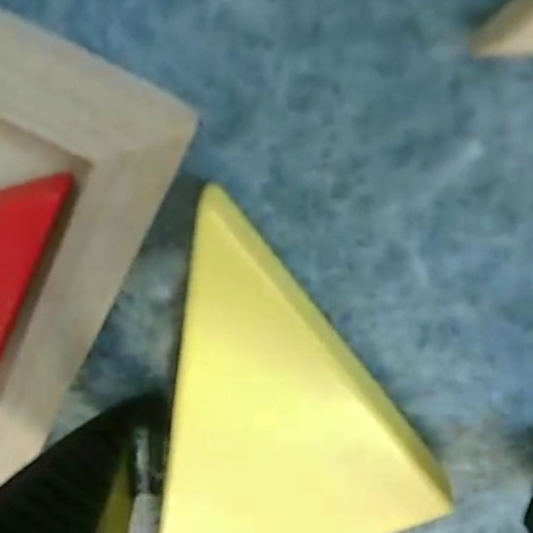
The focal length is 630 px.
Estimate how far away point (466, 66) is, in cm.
7.6
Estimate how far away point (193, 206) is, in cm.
9.0
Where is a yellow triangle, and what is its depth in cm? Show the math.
Location: (270, 419)
Edges: (173, 398), (409, 424)
Size in the image = √((409 - 173)² + (424 - 398)²) = 237 px
True size ≈ 3.9 cm
Depth = focal length × true size / size in the image = 630 × 3.9 / 237 = 10.4 cm
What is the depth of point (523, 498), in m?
0.11
